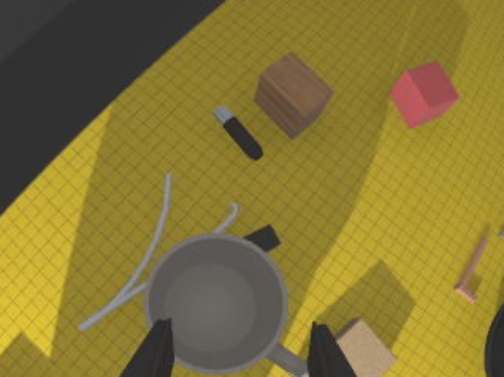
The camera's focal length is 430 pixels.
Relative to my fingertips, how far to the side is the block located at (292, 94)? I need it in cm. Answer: Right: 3.6 cm
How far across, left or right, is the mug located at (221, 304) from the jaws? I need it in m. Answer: Left: 0.020 m
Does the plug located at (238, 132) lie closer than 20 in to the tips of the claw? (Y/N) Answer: Y
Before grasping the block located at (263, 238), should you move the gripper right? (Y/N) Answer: Y
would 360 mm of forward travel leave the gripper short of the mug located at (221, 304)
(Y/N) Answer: N
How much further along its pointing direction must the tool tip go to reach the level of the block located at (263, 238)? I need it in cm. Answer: About 20.6 cm
